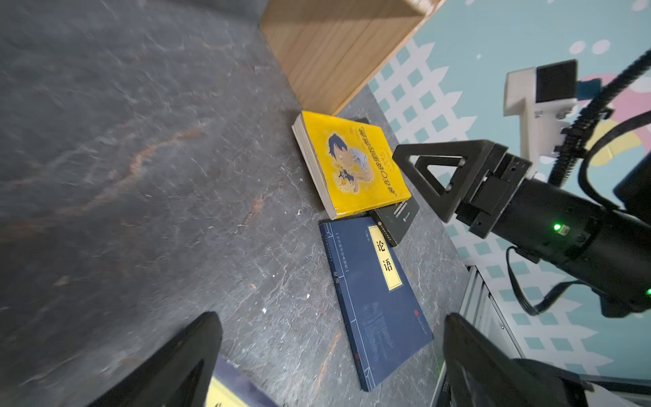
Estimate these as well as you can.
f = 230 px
Operator: The black book at pixel <398, 219>: how far in front of the fingers, along the direction the hand points? Reply in plain English.
Robot: I'd say 10.9 inches.
Operator: to reach the black book at pixel <398, 219> do the jaws go right?
Robot: yes
Operator: how far left-right is the yellow book at pixel <351, 166> relative to the hand
Reply in plain English.
Robot: Should be 1.5 inches to the right.
Operator: Quick one: depth of the yellow book at pixel <351, 166>? Reply in plain English.
Robot: Roughly 13.6 inches.
